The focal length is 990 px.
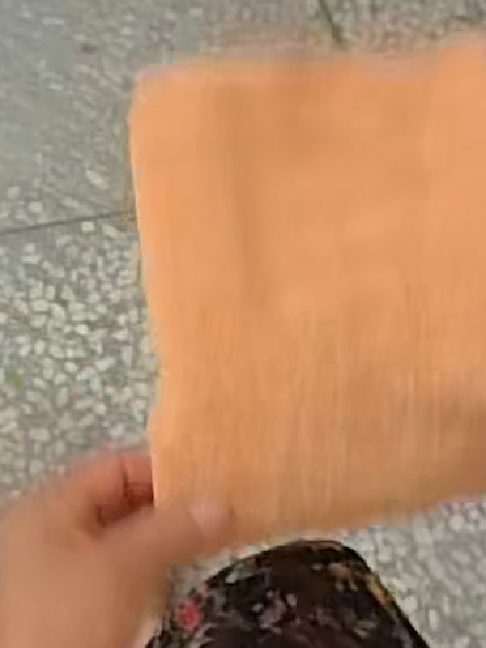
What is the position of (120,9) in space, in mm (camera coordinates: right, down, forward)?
(-192, -482, 1578)

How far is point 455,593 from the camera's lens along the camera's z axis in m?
1.085

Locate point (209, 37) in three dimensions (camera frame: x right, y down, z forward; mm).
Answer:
(-55, -428, 1552)

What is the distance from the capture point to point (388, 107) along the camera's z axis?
38.5 centimetres

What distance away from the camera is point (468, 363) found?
36.7 cm

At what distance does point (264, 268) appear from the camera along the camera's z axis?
0.359 meters

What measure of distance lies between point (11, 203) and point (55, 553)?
3.541 feet

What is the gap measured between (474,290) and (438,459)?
0.062m

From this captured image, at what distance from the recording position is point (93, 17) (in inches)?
61.64

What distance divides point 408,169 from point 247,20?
4.185 feet

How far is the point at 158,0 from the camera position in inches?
62.92

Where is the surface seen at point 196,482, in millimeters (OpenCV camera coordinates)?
(-17, 57, 356)

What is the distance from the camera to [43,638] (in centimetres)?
30.8

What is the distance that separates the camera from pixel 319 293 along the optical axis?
364 millimetres

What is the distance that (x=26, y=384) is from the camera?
117.6 cm
